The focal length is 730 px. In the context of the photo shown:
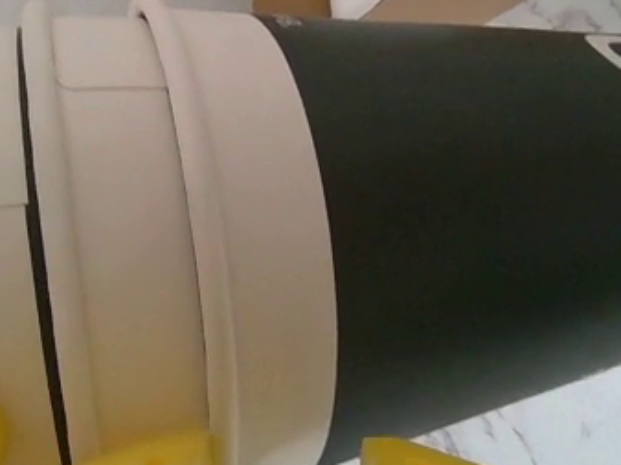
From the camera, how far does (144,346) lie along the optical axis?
86 millimetres

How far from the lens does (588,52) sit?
130 mm

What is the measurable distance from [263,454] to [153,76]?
53 millimetres

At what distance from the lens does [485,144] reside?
0.106 m

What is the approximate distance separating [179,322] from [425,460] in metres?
0.033

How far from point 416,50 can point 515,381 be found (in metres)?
0.055

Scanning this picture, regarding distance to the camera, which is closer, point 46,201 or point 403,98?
point 46,201

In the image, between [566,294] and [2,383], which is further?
[566,294]

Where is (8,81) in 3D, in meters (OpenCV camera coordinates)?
(-0.038, -0.019, 0.088)

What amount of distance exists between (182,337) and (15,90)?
3.7 centimetres

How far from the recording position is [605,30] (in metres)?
0.226

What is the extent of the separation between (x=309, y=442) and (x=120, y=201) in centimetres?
4.3

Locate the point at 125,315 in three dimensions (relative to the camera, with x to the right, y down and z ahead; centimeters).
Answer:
(-2.2, 1.0, 8.5)

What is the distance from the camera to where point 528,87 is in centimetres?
11.5

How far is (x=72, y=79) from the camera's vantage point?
3.50 inches

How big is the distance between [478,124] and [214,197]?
4.4 centimetres

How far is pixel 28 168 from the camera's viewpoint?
8.3cm

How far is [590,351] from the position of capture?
0.123 meters

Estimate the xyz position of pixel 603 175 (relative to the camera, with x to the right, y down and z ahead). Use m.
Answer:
(0.045, -0.009, 0.113)

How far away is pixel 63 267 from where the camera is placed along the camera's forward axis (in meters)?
0.081
